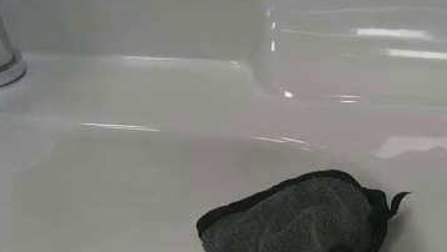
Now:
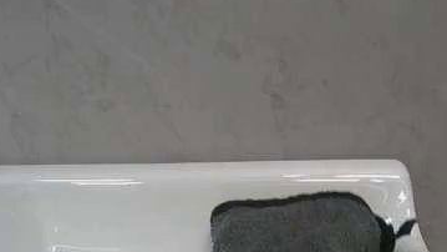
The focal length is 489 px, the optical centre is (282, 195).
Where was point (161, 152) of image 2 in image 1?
out of view
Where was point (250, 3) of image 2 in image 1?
out of view
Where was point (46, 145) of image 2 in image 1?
out of view
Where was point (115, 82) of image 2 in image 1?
out of view
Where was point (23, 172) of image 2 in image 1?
out of view
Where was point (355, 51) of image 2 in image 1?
out of view
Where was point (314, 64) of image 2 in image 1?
out of view
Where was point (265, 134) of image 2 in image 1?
out of view
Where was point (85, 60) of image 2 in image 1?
out of view
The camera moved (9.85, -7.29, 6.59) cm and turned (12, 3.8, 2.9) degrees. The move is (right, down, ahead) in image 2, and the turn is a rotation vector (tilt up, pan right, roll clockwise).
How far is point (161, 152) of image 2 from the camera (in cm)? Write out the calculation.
Same point in image 1: out of view, so can't triangulate
Depth ≈ 29.8 cm
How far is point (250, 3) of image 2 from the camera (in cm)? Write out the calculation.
Same point in image 1: out of view, so can't triangulate
Depth ≈ 26.6 cm
